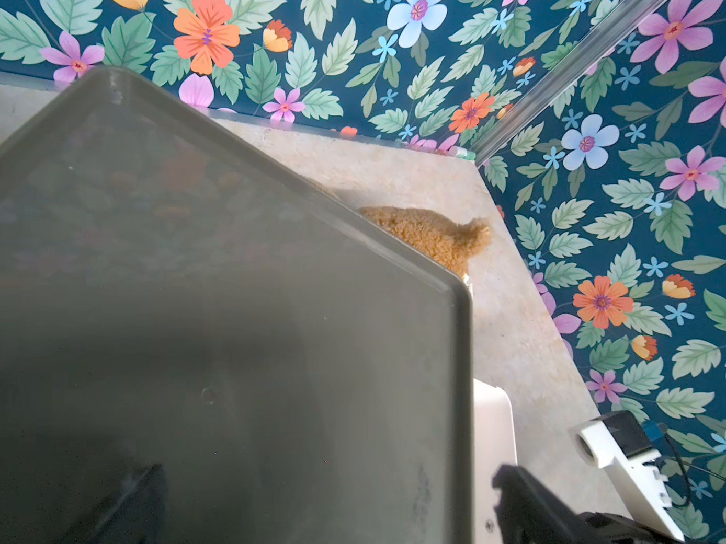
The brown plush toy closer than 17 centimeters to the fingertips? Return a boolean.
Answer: False
